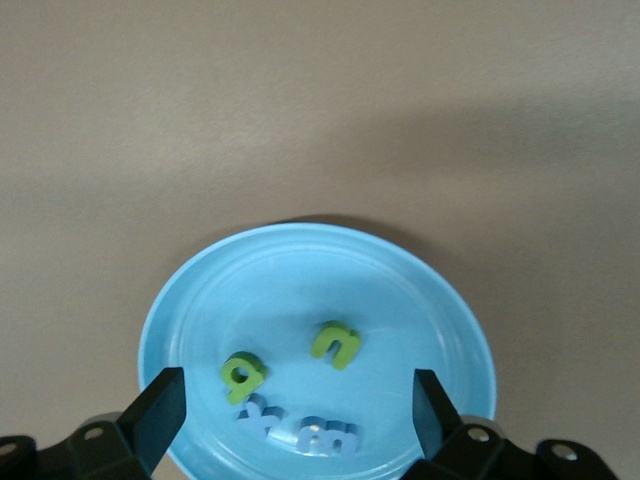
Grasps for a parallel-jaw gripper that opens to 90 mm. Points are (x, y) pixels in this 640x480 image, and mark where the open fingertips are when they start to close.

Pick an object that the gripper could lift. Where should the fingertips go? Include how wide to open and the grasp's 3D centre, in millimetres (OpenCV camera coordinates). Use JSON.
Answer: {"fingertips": [[300, 322], [370, 359]], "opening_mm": 46, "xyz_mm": [7, 56, 226]}

